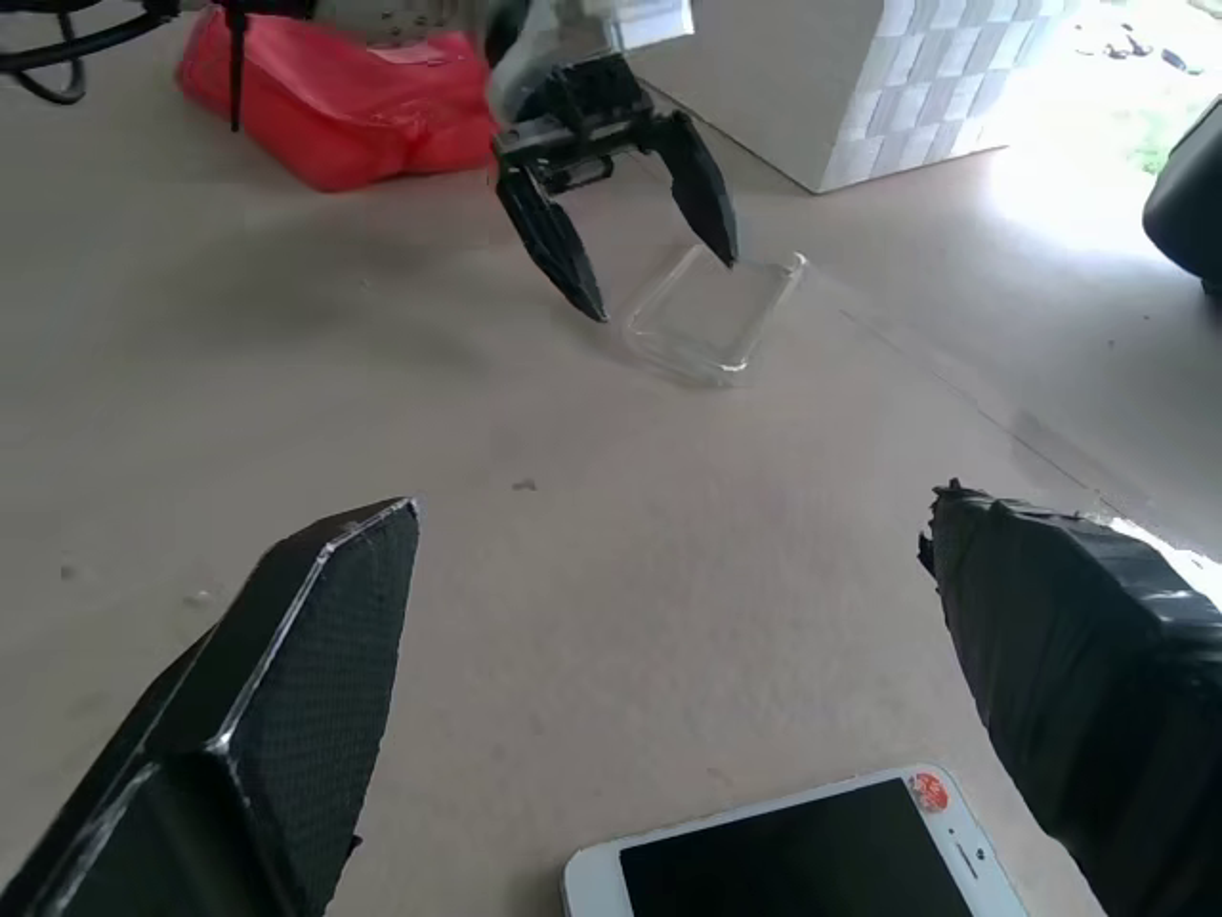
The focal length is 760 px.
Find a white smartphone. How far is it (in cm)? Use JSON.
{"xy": [881, 845], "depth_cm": 19.8}
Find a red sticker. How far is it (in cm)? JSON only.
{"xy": [927, 788], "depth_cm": 21.1}
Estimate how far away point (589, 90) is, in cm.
31.8
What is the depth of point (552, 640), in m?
0.238
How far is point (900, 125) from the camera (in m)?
0.462
